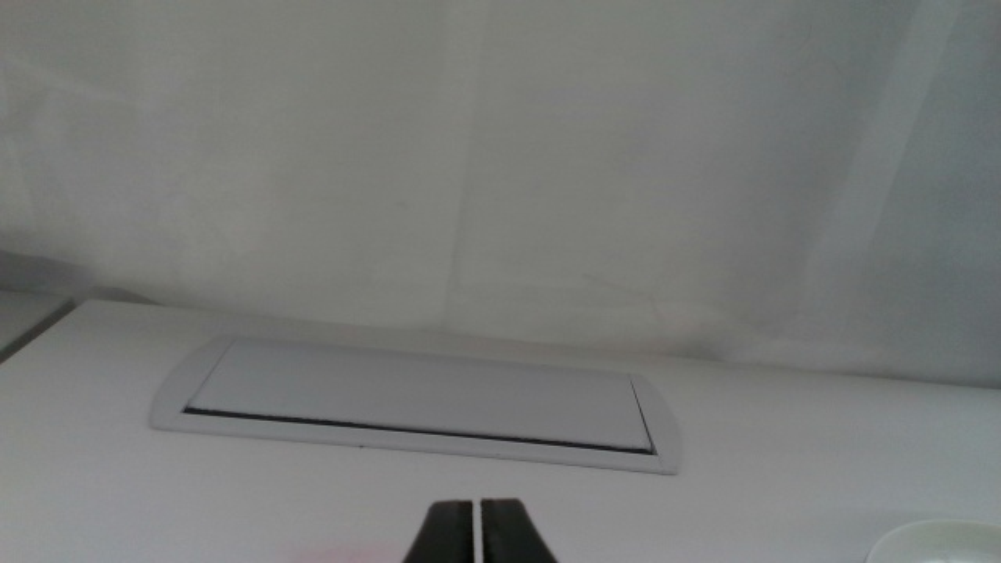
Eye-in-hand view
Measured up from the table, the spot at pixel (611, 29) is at 25.1cm.
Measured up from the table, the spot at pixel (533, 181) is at 13.9cm.
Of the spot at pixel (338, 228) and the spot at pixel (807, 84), the spot at pixel (338, 228) is lower.
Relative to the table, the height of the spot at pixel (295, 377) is 0.0cm.
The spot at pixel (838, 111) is 21.4cm above the table.
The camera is 27.5cm above the table.
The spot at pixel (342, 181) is 12.2cm above the table.
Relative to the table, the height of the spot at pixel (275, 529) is 0.0cm.
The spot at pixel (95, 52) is 19.4cm above the table.
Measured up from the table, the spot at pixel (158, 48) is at 20.2cm.
